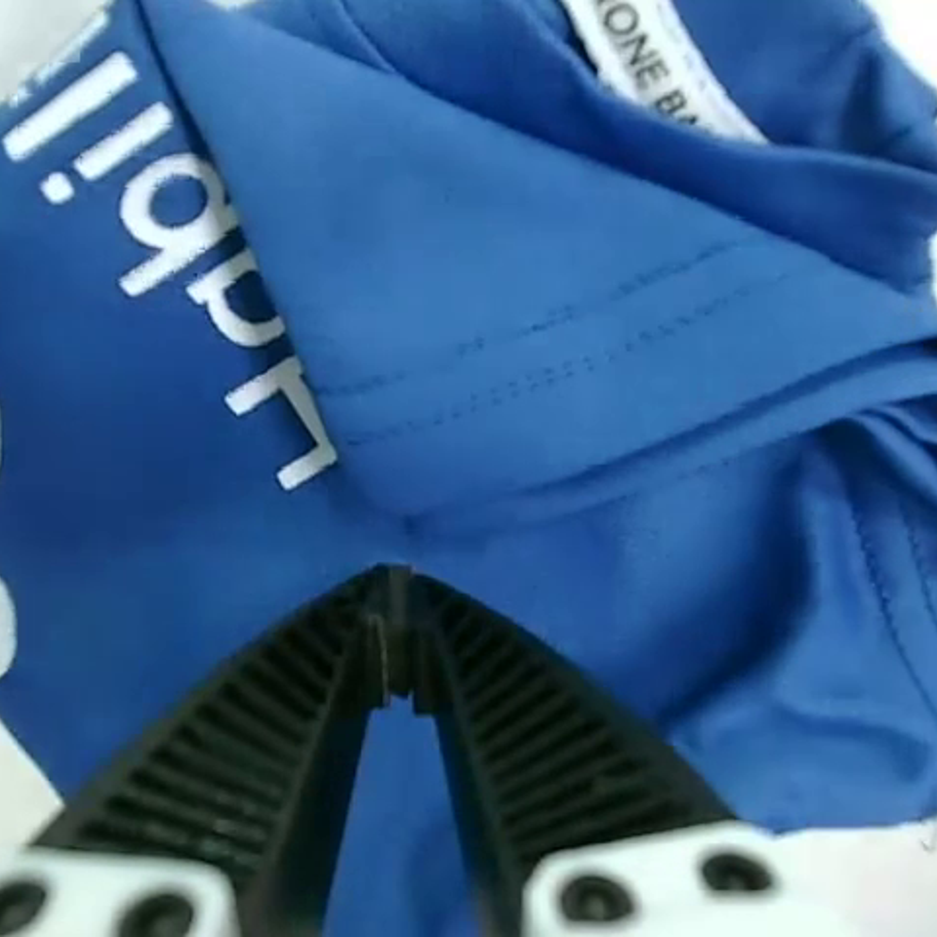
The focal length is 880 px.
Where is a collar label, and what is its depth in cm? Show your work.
Pixel: (660, 71)
Opposite edges: (626, 98), (696, 49)
Apparent size = √((696 − 626)² + (98 − 49)²) = 85 px
Real size ≈ 1.0 cm
Depth = focal length × real size / apparent size = 880 × 1.0 / 85 = 10.4 cm
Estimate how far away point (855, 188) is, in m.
0.110
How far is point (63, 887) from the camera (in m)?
0.072
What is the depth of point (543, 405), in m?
0.116
